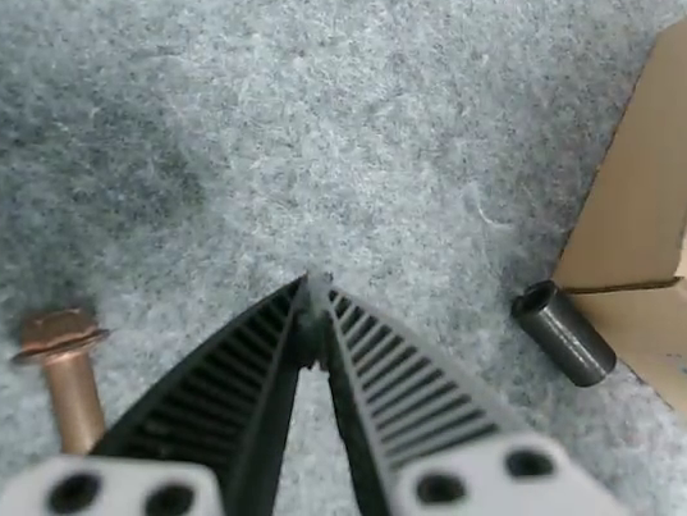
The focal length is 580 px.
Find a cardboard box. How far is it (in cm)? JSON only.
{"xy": [656, 209], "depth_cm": 18.6}
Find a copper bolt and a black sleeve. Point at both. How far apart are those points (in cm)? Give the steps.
Copper bolt: at (69, 378), depth: about 12.8 cm
Black sleeve: at (563, 334), depth: about 18.8 cm
Difference in the image plane: about 13.1 cm
Depth difference = 18.8 - 12.8 = 6.0 cm
Straight-line distance = sqrt(difference in the image plane^2 + depth difference^2) = sqrt(13.1^2 + 6.0^2) = 14.4 cm
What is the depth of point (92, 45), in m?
0.155
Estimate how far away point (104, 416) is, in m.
0.138
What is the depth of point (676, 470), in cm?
21.5
